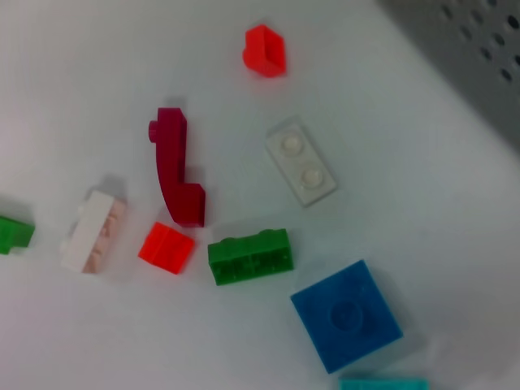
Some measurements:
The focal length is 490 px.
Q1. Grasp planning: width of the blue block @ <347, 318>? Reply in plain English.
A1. It's about 3.1 centimeters across.

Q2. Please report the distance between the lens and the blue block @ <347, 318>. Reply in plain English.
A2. About 18.5 centimeters from the camera.

